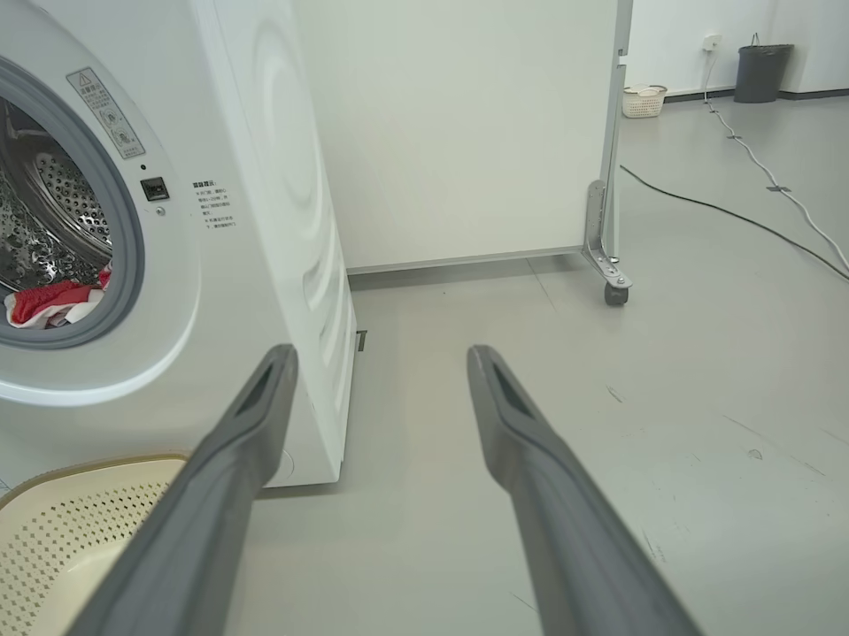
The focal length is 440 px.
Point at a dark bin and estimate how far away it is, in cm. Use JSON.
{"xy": [764, 60], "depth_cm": 221.1}
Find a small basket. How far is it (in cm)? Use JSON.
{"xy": [642, 104], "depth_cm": 245.5}
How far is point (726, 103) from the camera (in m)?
2.474
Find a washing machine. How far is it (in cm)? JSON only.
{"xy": [75, 135], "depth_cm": 40.1}
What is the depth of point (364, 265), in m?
1.142
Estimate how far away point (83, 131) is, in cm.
40.1
